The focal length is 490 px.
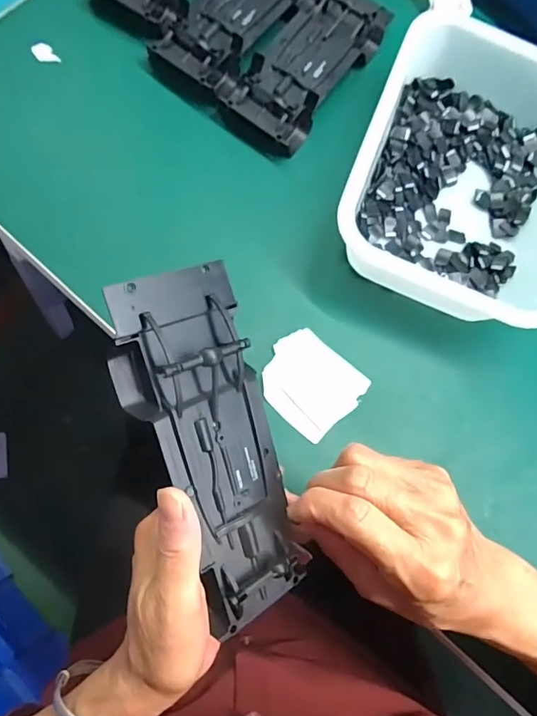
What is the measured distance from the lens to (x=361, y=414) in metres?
0.40

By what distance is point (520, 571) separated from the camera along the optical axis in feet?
0.98

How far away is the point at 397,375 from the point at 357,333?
0.155 ft

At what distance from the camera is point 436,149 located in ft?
1.59

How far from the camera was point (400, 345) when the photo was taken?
0.43 meters

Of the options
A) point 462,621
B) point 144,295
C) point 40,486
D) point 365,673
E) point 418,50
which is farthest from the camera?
point 40,486

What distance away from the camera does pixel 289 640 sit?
402 millimetres

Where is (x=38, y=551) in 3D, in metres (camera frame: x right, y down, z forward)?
(-0.493, 0.414, 0.956)

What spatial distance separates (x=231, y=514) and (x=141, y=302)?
0.399ft

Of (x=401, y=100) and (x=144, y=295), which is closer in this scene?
(x=144, y=295)

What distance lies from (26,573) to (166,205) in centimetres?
88.2

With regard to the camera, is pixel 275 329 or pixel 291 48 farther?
pixel 291 48

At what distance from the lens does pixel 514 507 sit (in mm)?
410

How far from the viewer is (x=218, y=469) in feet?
0.83

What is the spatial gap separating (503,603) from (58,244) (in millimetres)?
403

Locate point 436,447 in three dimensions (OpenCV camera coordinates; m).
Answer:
(0.135, 0.076, 0.404)

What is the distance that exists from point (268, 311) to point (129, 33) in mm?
284

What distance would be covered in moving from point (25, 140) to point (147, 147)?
101 millimetres

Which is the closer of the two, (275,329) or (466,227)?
(275,329)

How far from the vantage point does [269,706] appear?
12.31 inches

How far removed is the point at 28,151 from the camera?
1.362 ft

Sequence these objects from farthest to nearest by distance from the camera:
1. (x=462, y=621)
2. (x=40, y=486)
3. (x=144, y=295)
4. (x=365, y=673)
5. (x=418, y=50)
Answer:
(x=40, y=486) > (x=418, y=50) > (x=365, y=673) > (x=462, y=621) > (x=144, y=295)

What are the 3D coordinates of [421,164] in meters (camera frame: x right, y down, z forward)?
(0.132, -0.167, 0.475)
